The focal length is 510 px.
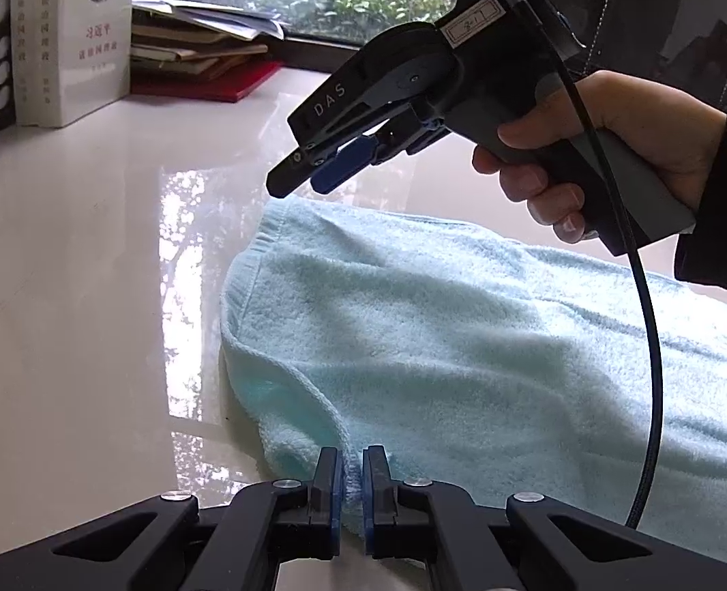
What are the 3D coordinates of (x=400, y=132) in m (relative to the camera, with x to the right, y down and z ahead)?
(0.022, -0.098, 0.297)

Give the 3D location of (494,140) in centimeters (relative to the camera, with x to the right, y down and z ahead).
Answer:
(6.1, -7.3, 22.6)

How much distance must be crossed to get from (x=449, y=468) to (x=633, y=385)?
0.139m

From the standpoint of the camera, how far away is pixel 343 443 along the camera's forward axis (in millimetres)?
184

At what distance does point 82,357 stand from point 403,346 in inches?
6.03

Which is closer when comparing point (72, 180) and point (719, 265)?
point (719, 265)

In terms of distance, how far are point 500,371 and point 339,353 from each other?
79 mm

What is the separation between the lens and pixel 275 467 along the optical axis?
0.590ft

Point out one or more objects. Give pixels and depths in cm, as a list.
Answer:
- glossy white table (35, 295): 23.3 cm
- white book (73, 15): 39.8 cm
- light blue towel (477, 349): 25.4 cm

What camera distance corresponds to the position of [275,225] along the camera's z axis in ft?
1.057

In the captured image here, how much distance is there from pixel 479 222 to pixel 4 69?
1.641 feet

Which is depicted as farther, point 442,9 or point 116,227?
point 442,9

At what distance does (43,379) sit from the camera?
192 millimetres

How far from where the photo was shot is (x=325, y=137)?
24.0cm

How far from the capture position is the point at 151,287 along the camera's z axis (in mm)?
258

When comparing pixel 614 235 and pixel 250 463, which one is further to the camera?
pixel 614 235

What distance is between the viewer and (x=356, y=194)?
405 mm

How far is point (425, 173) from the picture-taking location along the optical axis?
48.1cm
